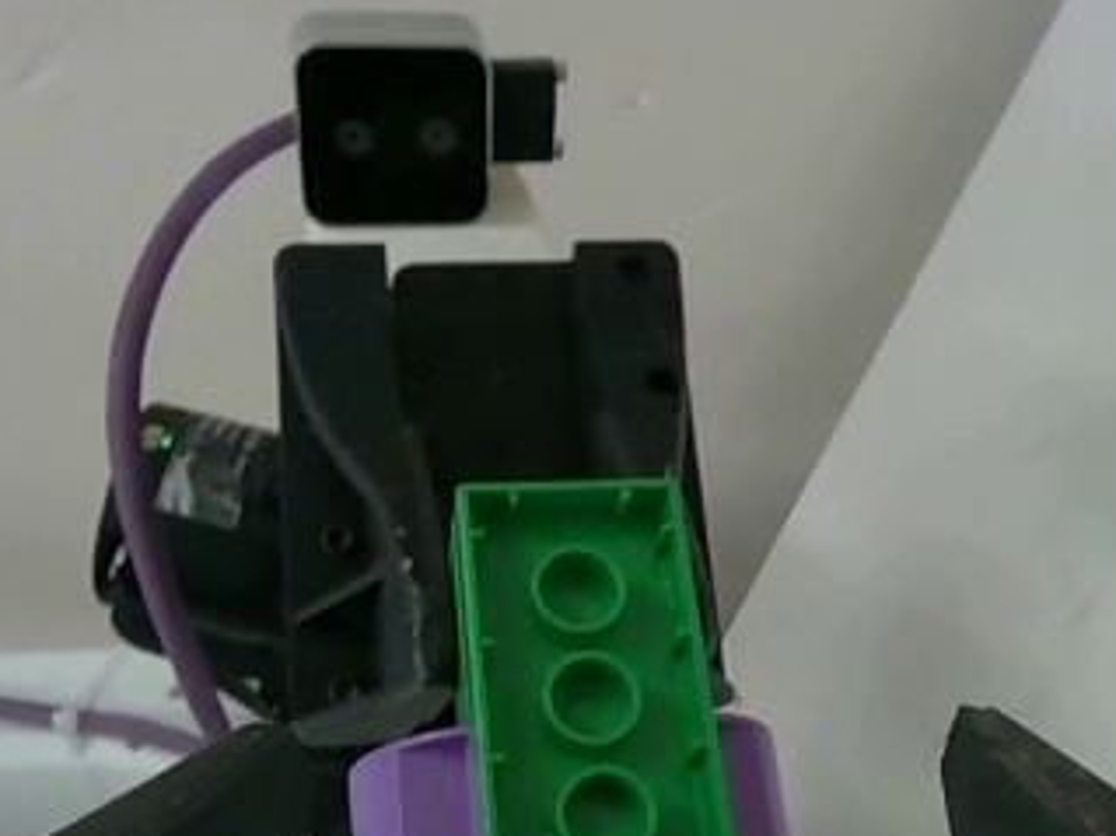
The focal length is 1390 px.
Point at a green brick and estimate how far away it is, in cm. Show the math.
Position in the image: (589, 718)
Opposite edges: (471, 727), (710, 692)
Apparent span = sqrt((710 - 471)^2 + (727 - 692)^2) = 242 px
Real span: about 3.2 cm
Depth = focal length * real span / apparent span = 1390 * 3.2 / 242 = 18.4 cm
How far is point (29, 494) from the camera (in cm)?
73.3
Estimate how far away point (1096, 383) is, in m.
0.542
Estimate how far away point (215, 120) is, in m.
0.701
